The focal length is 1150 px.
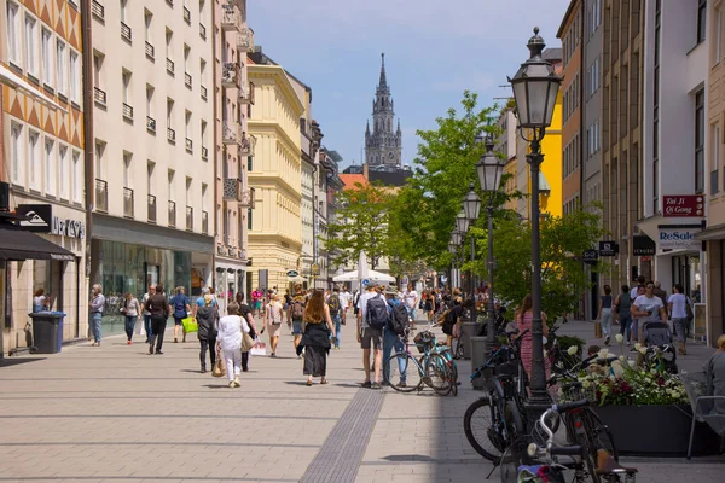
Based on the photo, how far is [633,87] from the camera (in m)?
40.8

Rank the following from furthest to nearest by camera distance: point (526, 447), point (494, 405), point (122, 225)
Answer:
point (122, 225) > point (494, 405) > point (526, 447)

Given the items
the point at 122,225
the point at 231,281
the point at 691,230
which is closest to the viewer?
the point at 691,230

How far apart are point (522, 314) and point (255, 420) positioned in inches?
149

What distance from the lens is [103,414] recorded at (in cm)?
1515

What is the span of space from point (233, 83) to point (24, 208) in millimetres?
30669

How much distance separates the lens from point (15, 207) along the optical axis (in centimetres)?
2822

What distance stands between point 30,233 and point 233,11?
33.3 meters

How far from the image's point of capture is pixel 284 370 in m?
23.7

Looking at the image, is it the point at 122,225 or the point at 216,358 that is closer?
the point at 216,358

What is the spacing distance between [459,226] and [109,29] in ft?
45.0

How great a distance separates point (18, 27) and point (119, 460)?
20.3 metres

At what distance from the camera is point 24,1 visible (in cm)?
2925

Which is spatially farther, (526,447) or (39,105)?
(39,105)

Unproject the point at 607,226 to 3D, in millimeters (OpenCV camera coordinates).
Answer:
(9849, -608, 46156)

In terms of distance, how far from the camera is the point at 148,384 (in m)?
20.0

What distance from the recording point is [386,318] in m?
19.2

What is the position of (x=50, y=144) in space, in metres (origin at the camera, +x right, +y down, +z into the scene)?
(-8.70, -2.71, 31.94)

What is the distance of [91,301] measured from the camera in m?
34.2

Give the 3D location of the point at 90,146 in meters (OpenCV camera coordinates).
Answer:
(-8.31, -2.89, 34.97)

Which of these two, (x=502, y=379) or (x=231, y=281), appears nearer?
(x=502, y=379)

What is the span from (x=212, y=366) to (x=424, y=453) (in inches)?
495

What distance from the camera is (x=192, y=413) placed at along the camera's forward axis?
15.4 metres
